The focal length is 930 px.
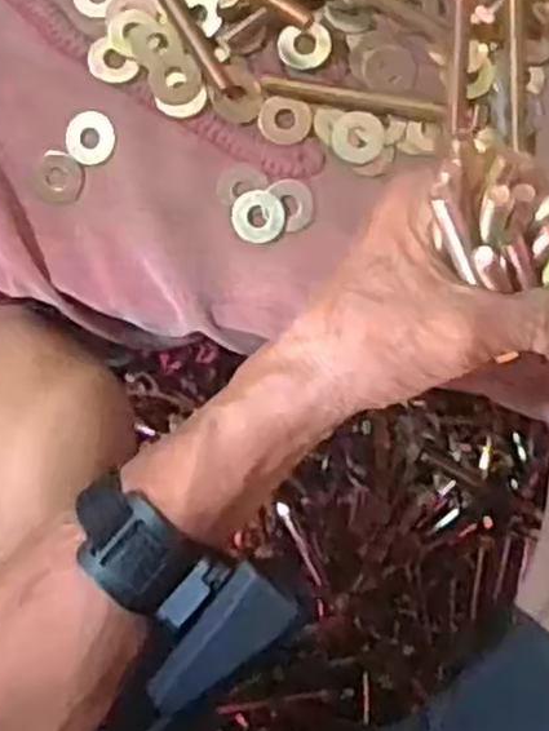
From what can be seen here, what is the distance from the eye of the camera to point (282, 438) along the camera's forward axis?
37.9 cm

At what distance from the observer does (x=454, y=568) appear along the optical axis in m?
0.716

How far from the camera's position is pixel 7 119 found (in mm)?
422

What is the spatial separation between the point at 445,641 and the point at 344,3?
0.487 meters

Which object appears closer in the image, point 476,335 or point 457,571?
point 476,335

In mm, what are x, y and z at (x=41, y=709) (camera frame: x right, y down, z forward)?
(-91, 131, 385)

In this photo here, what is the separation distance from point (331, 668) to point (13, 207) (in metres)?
0.461

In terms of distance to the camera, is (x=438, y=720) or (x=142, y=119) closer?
(x=142, y=119)

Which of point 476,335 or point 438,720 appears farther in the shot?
point 438,720

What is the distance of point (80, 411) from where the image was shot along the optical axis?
1.397 ft

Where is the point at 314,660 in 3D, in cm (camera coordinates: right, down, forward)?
(2.9, 21.6, 74.1)

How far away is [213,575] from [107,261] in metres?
0.151

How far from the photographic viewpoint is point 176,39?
0.419 meters

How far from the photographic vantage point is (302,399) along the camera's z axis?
371 millimetres

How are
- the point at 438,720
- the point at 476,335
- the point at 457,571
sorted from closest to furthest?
the point at 476,335, the point at 438,720, the point at 457,571

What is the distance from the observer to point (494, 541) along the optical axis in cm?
73.3

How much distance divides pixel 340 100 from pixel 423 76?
43 mm

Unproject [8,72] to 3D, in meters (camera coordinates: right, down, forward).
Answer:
(-0.126, -0.138, 0.419)

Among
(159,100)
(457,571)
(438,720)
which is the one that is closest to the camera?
(159,100)

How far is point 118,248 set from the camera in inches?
17.19

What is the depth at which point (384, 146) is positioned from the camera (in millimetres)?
425

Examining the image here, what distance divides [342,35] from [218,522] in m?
0.227

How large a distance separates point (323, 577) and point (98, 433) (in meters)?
0.337
